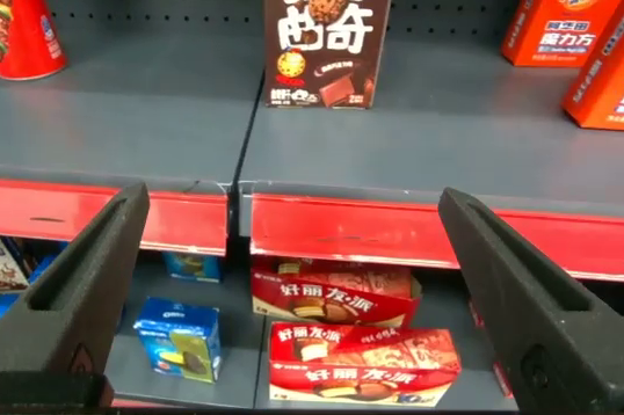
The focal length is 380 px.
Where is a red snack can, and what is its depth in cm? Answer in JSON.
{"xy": [12, 23], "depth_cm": 33.9}
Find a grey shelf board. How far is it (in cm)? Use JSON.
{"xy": [473, 394], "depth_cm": 52.5}
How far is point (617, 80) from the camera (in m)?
0.27
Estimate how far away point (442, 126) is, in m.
0.30
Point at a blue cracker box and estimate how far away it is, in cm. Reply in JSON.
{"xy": [176, 326], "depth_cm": 45.1}
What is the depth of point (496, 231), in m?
0.10
